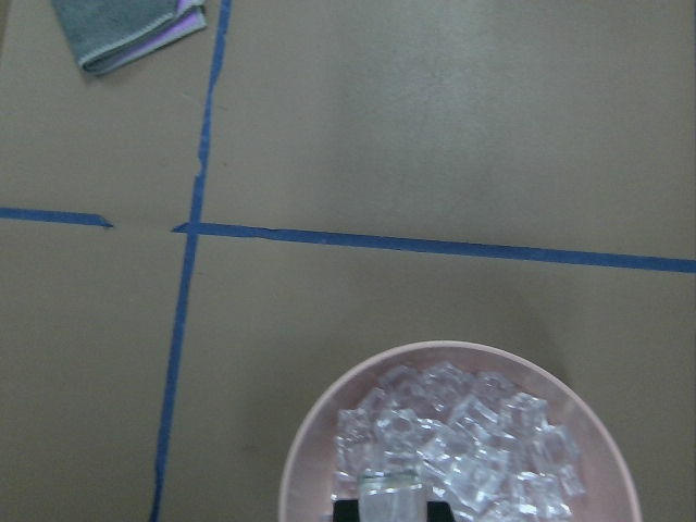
Looking through the camera, pixel <99, 181> is about 18 inches away.
Checking pixel <450, 384> against pixel <29, 190>, the one with less depth is pixel <450, 384>.
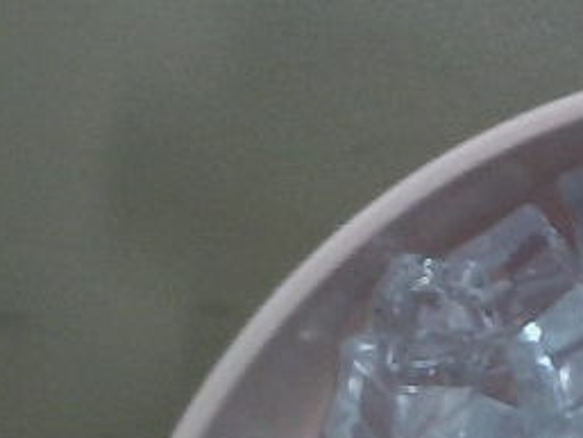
Looking through the camera, pixel <209, 71> is about 10 inches away.
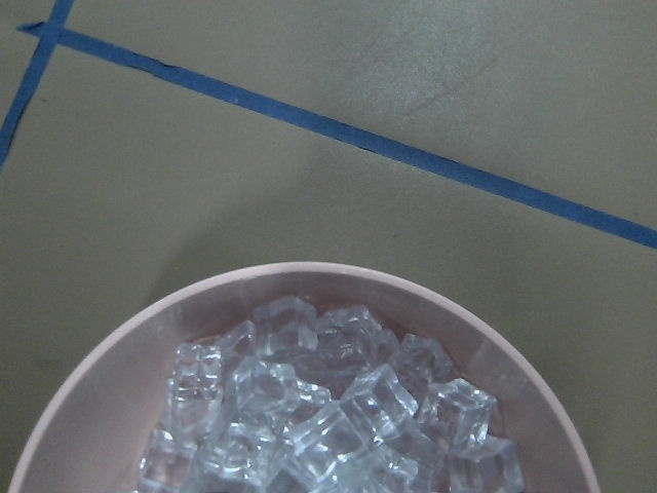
Looking through the camera, pixel <269, 422> is about 8 inches away.
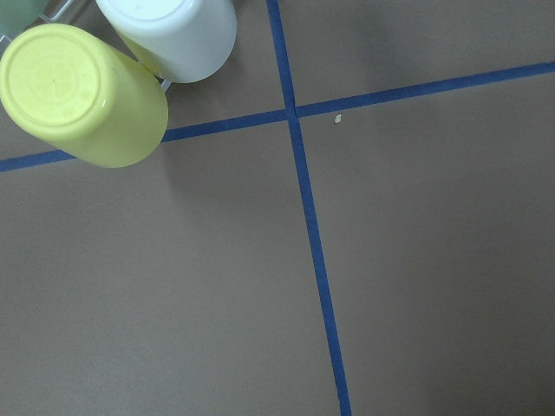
Looking through the camera, pixel <244, 138> is about 14 inches away.
